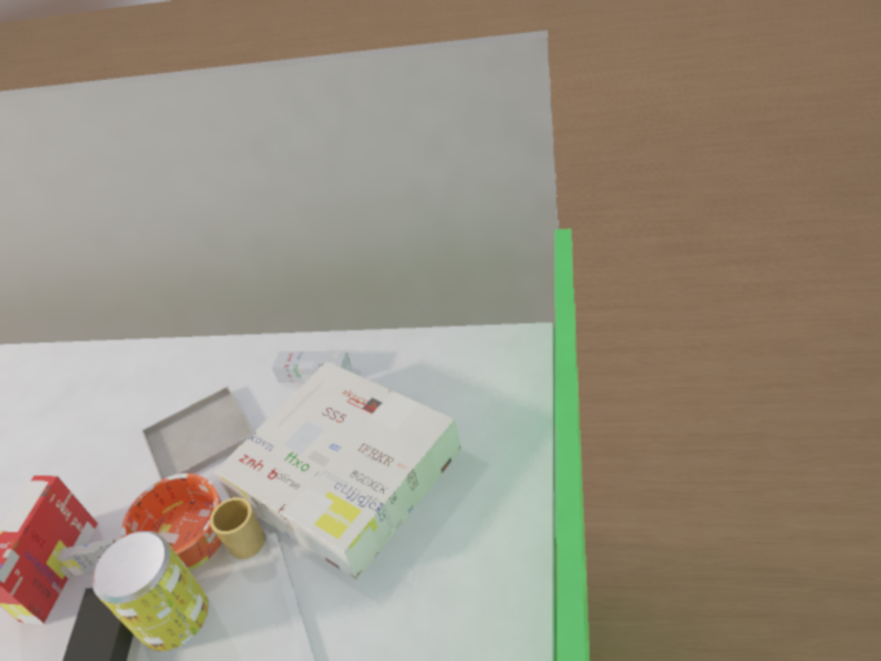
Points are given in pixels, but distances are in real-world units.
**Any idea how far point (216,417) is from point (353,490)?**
11.0 inches

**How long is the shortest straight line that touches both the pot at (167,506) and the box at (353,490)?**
0.3 inches

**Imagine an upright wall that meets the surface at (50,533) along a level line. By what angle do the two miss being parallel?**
0 degrees

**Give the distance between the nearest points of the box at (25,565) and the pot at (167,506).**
2.5 inches

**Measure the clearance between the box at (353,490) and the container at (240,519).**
0.3 inches

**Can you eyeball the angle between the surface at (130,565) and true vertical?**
90 degrees

